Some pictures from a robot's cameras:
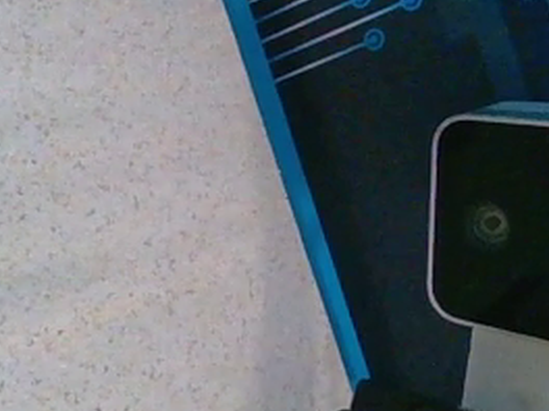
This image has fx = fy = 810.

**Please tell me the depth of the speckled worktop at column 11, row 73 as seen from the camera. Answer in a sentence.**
From where the picture was taken, the speckled worktop at column 11, row 73 is about 420 mm away.

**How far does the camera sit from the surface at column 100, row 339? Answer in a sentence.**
The surface at column 100, row 339 lies at roughly 415 mm from the camera.

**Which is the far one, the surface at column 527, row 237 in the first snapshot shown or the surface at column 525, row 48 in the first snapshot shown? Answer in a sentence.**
Seen from the camera, of the surface at column 527, row 237 in the first snapshot shown and the surface at column 525, row 48 in the first snapshot shown the further one is the surface at column 525, row 48 in the first snapshot shown.

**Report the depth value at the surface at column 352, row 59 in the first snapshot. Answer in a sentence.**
Looking through the camera, the surface at column 352, row 59 in the first snapshot is about 698 mm away.

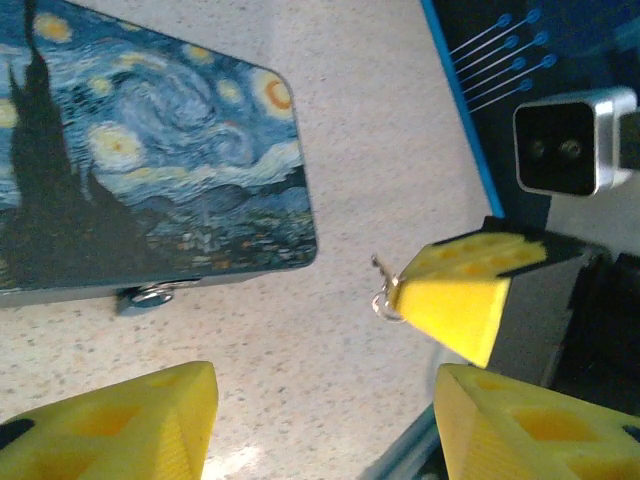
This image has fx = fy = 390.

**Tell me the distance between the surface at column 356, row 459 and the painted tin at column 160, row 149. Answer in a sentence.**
The painted tin at column 160, row 149 lies at a distance from the surface at column 356, row 459 of about 280 mm.

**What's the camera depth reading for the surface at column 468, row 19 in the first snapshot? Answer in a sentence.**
The photo places the surface at column 468, row 19 in the first snapshot at a depth of 654 mm.

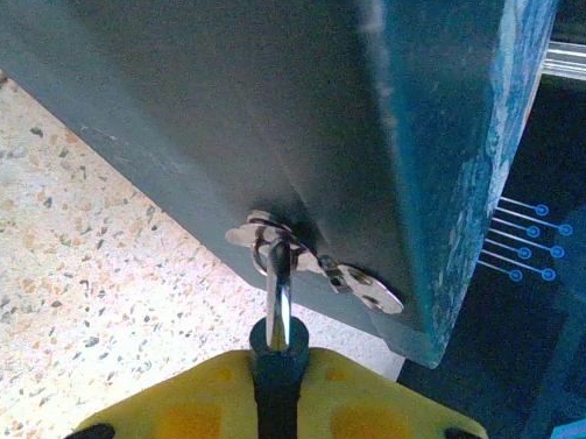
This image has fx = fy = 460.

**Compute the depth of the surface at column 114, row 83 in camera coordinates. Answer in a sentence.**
Relative to the camera, the surface at column 114, row 83 sits at a depth of 65 mm.

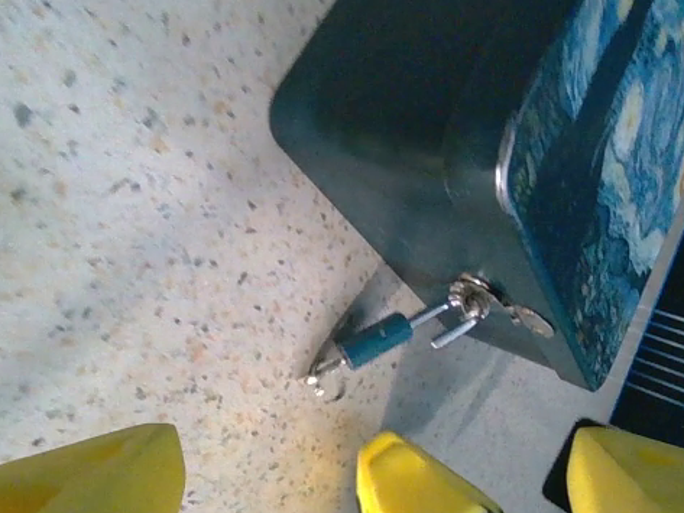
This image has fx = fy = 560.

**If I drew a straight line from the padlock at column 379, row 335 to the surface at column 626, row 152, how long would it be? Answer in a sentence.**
The distance from the padlock at column 379, row 335 to the surface at column 626, row 152 is 99 mm.

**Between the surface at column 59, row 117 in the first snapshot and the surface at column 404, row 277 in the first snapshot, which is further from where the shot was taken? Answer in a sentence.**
Between the surface at column 404, row 277 in the first snapshot and the surface at column 59, row 117 in the first snapshot, the object deeper in the scene is the surface at column 404, row 277 in the first snapshot.

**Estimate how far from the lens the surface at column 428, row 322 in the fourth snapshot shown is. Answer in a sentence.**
The depth of the surface at column 428, row 322 in the fourth snapshot shown is 261 mm.

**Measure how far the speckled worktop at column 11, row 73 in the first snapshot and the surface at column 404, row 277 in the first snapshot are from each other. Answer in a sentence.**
The 3D distance between the speckled worktop at column 11, row 73 in the first snapshot and the surface at column 404, row 277 in the first snapshot comes to 391 mm.

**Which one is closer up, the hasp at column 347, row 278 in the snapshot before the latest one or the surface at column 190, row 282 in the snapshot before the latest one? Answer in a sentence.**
Looking at the hasp at column 347, row 278 in the snapshot before the latest one and the surface at column 190, row 282 in the snapshot before the latest one, what sits nearer the lens is the hasp at column 347, row 278 in the snapshot before the latest one.

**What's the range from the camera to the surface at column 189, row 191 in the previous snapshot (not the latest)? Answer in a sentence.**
The scene depth at the surface at column 189, row 191 in the previous snapshot (not the latest) is 98 mm.

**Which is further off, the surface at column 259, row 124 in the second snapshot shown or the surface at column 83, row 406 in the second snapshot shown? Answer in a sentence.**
Depth comparison of the surface at column 259, row 124 in the second snapshot shown and the surface at column 83, row 406 in the second snapshot shown: the farther is the surface at column 259, row 124 in the second snapshot shown.

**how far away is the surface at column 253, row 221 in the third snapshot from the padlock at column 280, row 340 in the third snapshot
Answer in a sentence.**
A straight line from the padlock at column 280, row 340 in the third snapshot to the surface at column 253, row 221 in the third snapshot would be 23 mm long.

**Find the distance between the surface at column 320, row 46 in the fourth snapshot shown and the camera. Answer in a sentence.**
The surface at column 320, row 46 in the fourth snapshot shown is at a depth of 157 mm.

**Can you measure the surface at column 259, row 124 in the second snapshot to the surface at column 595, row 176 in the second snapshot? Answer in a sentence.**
The 3D distance between the surface at column 259, row 124 in the second snapshot and the surface at column 595, row 176 in the second snapshot comes to 171 mm.

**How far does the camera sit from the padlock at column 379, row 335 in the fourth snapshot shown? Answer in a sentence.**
The scene depth at the padlock at column 379, row 335 in the fourth snapshot shown is 194 mm.

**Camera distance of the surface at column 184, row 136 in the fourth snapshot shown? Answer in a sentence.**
Judging by eye, the surface at column 184, row 136 in the fourth snapshot shown is 141 mm from the camera.

